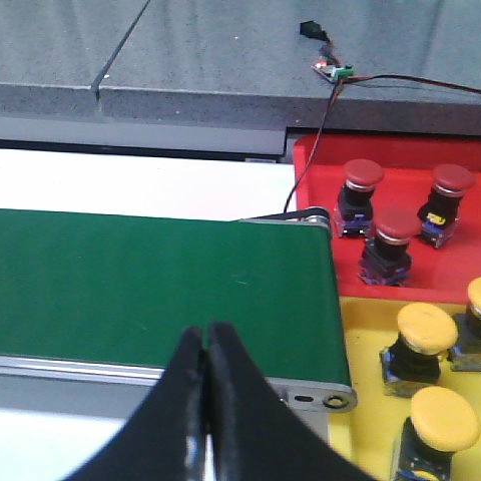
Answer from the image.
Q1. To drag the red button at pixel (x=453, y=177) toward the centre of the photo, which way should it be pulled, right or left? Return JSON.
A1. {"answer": "left"}

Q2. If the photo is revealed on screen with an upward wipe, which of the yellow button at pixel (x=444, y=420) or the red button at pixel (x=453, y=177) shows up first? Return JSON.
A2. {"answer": "the yellow button"}

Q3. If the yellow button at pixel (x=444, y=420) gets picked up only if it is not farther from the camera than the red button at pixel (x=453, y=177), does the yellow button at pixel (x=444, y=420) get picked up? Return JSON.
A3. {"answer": "yes"}

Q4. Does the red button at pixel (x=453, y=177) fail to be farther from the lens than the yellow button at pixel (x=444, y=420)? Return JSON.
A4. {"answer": "no"}

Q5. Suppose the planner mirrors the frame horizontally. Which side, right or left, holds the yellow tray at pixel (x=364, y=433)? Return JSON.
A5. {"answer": "left"}

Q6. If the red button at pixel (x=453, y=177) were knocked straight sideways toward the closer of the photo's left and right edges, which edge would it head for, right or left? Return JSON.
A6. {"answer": "right"}

